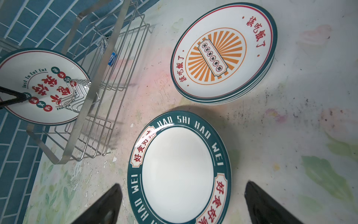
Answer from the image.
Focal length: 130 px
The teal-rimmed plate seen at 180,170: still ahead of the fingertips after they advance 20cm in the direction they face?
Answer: nope
